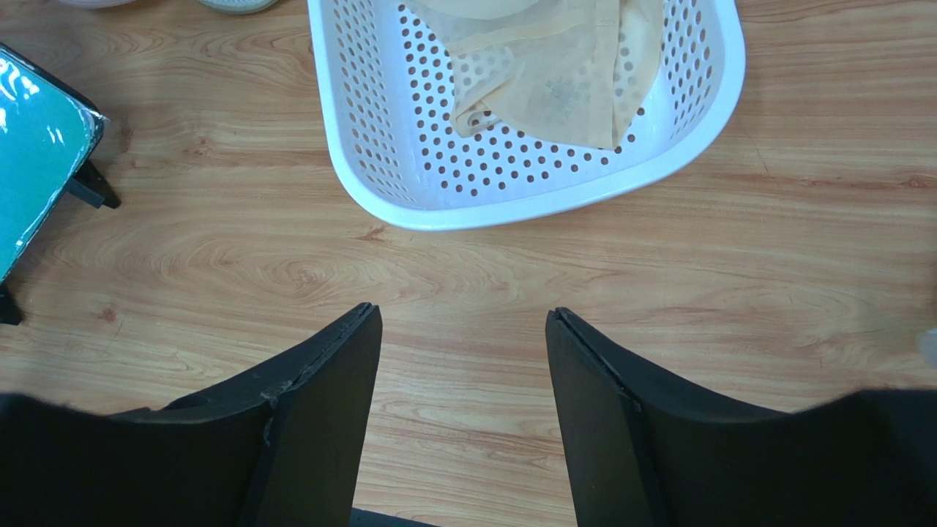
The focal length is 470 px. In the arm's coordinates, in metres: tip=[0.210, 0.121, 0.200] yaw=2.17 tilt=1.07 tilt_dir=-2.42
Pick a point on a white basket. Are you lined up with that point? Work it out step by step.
White basket: pixel (437, 181)
Going straight down, the gripper lands at: (523, 333)
Gap right in the picture ≈ -0.062 m
Gap up in the picture ≈ 0.115 m
Picture right, in the arm's axes = (cos(yaw), sin(yaw)) = (cos(2.17), sin(2.17)) = (-0.564, 0.826)
Picture up, in the arm's axes = (-sin(yaw), cos(yaw)) = (-0.826, -0.564)
Move = gap right · picture right + gap up · picture up = -0.062 · (-0.564, 0.826) + 0.115 · (-0.826, -0.564) = (-0.060, -0.116) m
New position = tip + move = (0.210, 0.121) + (-0.060, -0.116) = (0.150, 0.005) m
Distance to move = √((-0.060)² + (-0.116)²) = 0.131 m
Lined up (within 0.02 m)? 0.131 ≥ 0.02, so no
